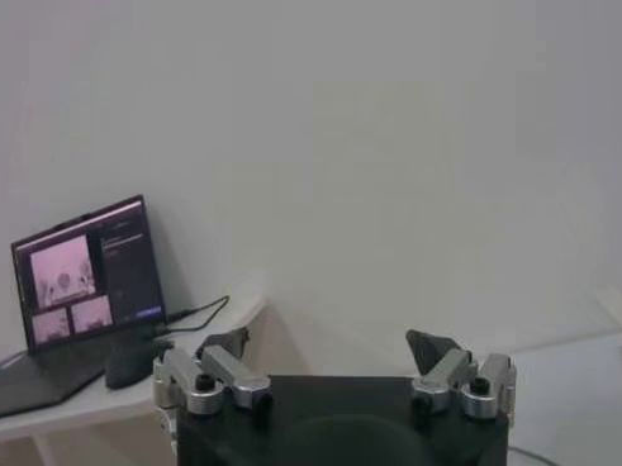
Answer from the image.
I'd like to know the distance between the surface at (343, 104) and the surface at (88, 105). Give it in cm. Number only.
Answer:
50.6
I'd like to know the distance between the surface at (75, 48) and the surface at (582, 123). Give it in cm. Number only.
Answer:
89.1
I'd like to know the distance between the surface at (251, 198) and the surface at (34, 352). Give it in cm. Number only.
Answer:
58.2
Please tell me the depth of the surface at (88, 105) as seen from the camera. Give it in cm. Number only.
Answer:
81.1
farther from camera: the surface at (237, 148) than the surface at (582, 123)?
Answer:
yes
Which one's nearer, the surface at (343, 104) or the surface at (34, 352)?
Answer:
surface at (343, 104)
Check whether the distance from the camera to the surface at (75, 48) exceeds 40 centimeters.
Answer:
yes
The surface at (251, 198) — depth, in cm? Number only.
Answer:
75.6
